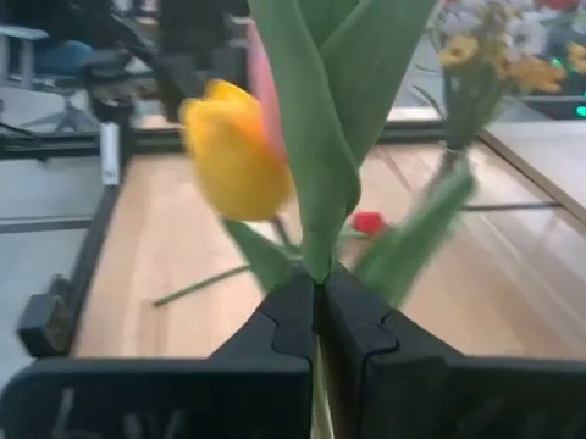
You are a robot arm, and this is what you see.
When pixel <368, 165> and the wooden table @ <172, 255> are compared by distance to the camera, the closer is the wooden table @ <172, 255>.
The straight-line distance between the wooden table @ <172, 255> and pixel <21, 264> is 55.9 in.
Comparing pixel <55, 322> and pixel <21, 264>, the smaller distance from the camera belongs to pixel <55, 322>.
Going straight from pixel <546, 165> to pixel <376, 193> covers 9.9 in.
From where the picture was taken, pixel <546, 165> is about 17.9 in away.
The distance of pixel <368, 165> from pixel <519, 387> is about 28.3 in.
